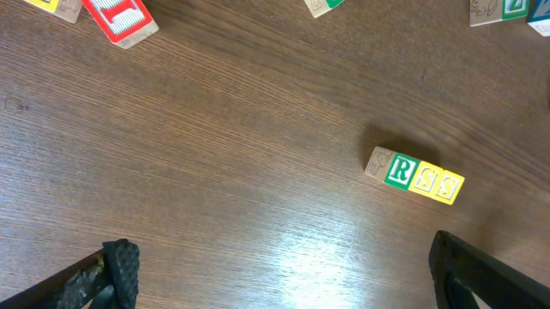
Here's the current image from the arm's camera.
The forward offset of the block located at <123, 17> from the gripper's fingertips along the gripper's pointing direction is 12.0 cm.
Aligning the claw with the block located at <123, 17> in the end effector's frame takes 9.3 cm left and 7.4 cm up.
